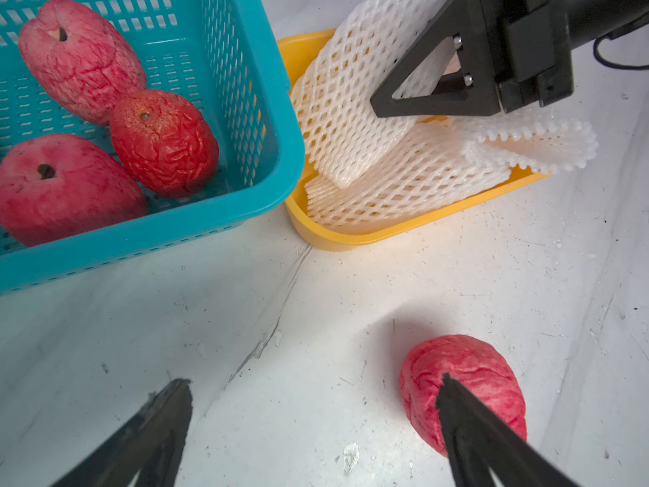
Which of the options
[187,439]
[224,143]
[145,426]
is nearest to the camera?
[145,426]

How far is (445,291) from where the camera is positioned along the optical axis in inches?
9.59

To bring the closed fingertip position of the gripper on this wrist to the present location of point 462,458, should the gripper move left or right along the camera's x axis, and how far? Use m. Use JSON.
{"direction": "right", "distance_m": 0.045}

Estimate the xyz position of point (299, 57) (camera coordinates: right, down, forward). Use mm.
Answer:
(-20, -141, 219)

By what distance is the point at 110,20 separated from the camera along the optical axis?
0.775 feet

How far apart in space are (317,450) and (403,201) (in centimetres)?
17.5

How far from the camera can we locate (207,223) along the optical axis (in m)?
0.12

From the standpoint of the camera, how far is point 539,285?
0.26 m

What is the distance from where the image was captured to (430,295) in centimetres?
24.1

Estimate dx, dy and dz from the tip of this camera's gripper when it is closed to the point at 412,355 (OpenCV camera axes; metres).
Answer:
(0.063, 0.023, 0.096)

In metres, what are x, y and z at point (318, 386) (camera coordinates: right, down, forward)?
(-0.005, 0.101, 0.207)

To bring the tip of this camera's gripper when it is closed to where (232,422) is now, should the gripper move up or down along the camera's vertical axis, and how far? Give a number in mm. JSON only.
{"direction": "down", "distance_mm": 68}

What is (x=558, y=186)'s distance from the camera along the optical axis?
0.974ft

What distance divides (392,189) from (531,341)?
18.4cm

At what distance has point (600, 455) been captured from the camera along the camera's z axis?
22.7cm

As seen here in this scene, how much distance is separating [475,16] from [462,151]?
0.209 ft

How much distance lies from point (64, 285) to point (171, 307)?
0.256ft

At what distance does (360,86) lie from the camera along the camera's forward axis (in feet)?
0.61

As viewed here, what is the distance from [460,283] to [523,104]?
5.64 inches

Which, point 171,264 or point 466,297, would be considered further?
point 466,297

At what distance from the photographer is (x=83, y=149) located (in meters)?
0.16

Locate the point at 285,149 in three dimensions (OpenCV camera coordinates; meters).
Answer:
(-0.020, -0.045, 0.138)

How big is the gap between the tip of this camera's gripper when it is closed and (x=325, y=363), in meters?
0.12

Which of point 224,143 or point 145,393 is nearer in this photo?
point 145,393

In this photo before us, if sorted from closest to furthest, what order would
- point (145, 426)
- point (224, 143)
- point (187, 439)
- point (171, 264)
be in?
point (145, 426), point (187, 439), point (171, 264), point (224, 143)

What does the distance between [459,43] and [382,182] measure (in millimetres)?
85
